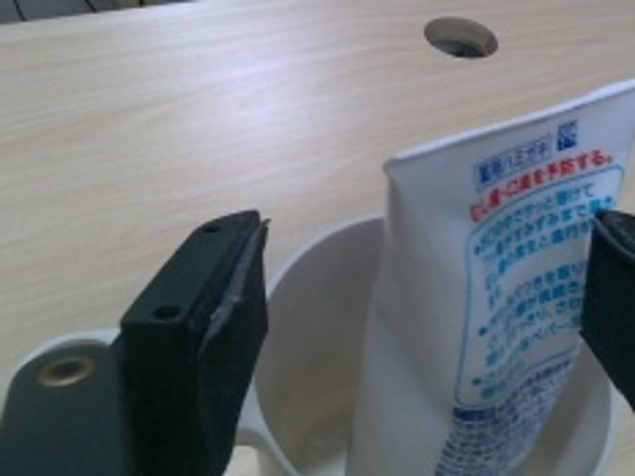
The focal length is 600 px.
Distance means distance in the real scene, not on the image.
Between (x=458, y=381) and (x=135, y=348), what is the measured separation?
0.06m

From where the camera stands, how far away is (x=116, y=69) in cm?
33.1

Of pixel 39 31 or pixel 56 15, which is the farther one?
pixel 56 15

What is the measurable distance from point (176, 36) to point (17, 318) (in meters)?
0.20

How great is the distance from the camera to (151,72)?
0.33 m

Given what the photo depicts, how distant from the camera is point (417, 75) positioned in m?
0.35

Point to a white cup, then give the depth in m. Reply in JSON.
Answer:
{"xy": [318, 285], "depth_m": 0.145}

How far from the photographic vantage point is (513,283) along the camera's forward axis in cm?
9.4

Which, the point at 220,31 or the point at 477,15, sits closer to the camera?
the point at 220,31

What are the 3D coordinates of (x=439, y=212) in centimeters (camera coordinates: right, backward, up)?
(1.9, -9.0, 0.4)

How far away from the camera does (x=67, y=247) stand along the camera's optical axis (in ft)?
0.83

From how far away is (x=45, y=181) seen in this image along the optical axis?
276mm

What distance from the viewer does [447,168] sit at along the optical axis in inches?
3.41

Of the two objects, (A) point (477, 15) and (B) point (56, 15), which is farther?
(B) point (56, 15)

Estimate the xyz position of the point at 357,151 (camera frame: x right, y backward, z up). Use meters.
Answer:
(0.021, -0.302, 0.044)

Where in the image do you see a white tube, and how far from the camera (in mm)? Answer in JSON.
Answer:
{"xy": [502, 285], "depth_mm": 96}

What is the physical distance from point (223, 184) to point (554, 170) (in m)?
0.21

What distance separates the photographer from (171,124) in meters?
0.31

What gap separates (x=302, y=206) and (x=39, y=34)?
196mm
